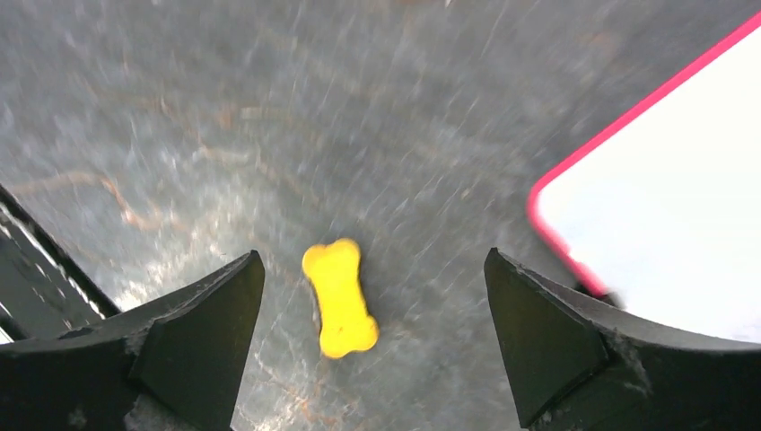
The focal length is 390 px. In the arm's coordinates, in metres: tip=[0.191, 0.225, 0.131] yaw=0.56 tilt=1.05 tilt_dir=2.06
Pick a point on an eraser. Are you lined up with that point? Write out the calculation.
Eraser: pixel (339, 296)
Where the gripper would land if it went straight down: (358, 267)
Gap right in the image: about -0.012 m
Gap up in the image: about -0.019 m
Image right, in the arm's axes = (cos(yaw), sin(yaw)) = (cos(0.56), sin(0.56)) = (0.847, 0.531)
Image up, in the arm's axes = (-sin(yaw), cos(yaw)) = (-0.531, 0.847)
Move = gap right * image right + gap up * image up = -0.012 * (0.847, 0.531) + (-0.019) * (-0.531, 0.847) = (0.000, -0.022) m
Goal = tip + move = (0.191, 0.225) + (0.000, -0.022) = (0.191, 0.203) m
Distance to move = sqrt(0.000^2 + (-0.022)^2) = 0.022 m
Lined up (within 0.02 m)? 0.022 >= 0.02, so no
